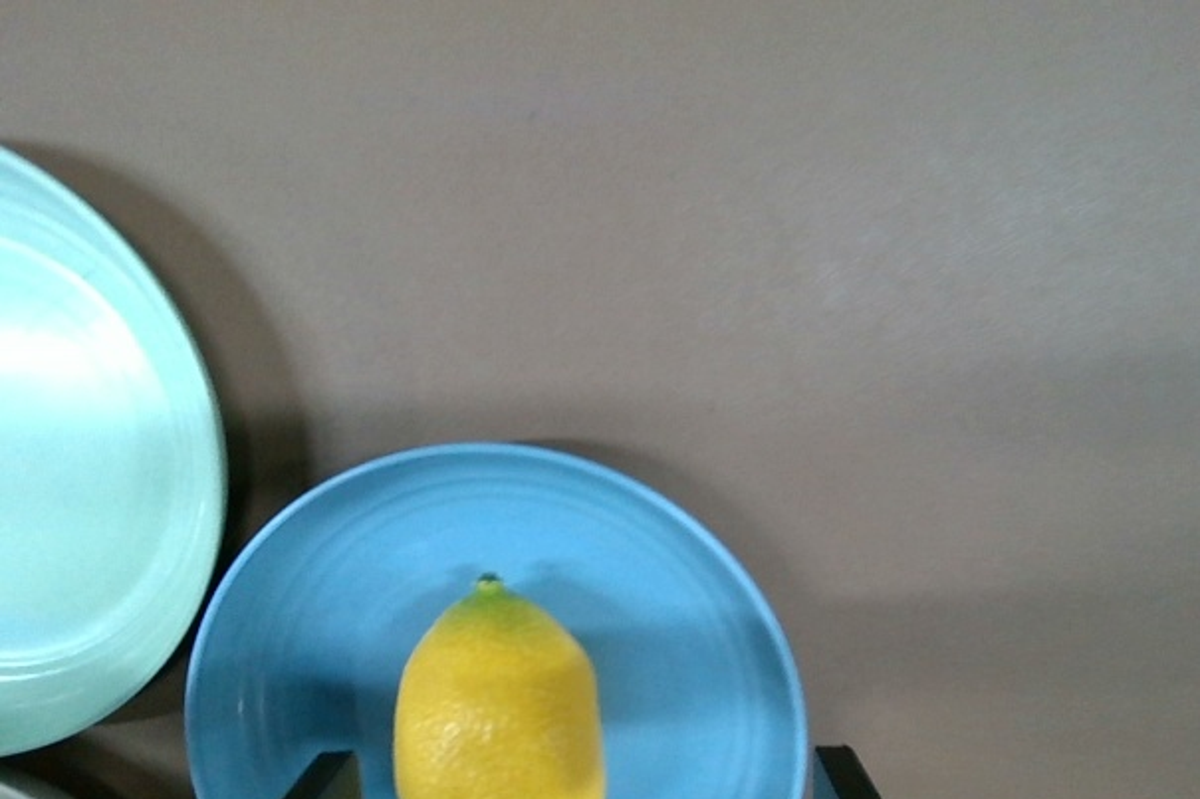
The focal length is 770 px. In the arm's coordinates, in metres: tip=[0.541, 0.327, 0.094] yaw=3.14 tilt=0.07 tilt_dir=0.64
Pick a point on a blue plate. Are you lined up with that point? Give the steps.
Blue plate: at (675, 635)
Spot straight below the gripper: (618, 622)
Error right in the picture ≈ 0.019 m
Error up in the picture ≈ -0.004 m
Picture right, in the arm's axes = (cos(yaw), sin(yaw)) = (cos(3.14), sin(3.14)) = (-1.000, 0.002)
Picture up, in the arm's axes = (-sin(yaw), cos(yaw)) = (-0.002, -1.000)
Move = error right · picture right + error up · picture up = 0.019 · (-1.000, 0.002) + (-0.004) · (-0.002, -1.000) = (-0.019, 0.004) m
Goal = tip + move = (0.541, 0.327) + (-0.019, 0.004) = (0.522, 0.331) m
Length of the move = √((-0.019)² + 0.004²) = 0.019 m
Lined up (within 0.02 m)? 0.019 < 0.02, so yes
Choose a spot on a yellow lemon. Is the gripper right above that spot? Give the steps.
Yellow lemon: at (498, 736)
Spot straight below the gripper: (618, 622)
Error right in the picture ≈ -0.028 m
Error up in the picture ≈ -0.013 m
Picture right, in the arm's axes = (cos(yaw), sin(yaw)) = (cos(3.14), sin(3.14)) = (-1.000, 0.002)
Picture up, in the arm's axes = (-sin(yaw), cos(yaw)) = (-0.002, -1.000)
Move = error right · picture right + error up · picture up = -0.028 · (-1.000, 0.002) + (-0.013) · (-0.002, -1.000) = (0.028, 0.013) m
Goal = tip + move = (0.541, 0.327) + (0.028, 0.013) = (0.569, 0.340) m
Length of the move = √(0.028² + 0.013²) = 0.031 m
Lined up (within 0.02 m)? 0.031 ≥ 0.02, so no
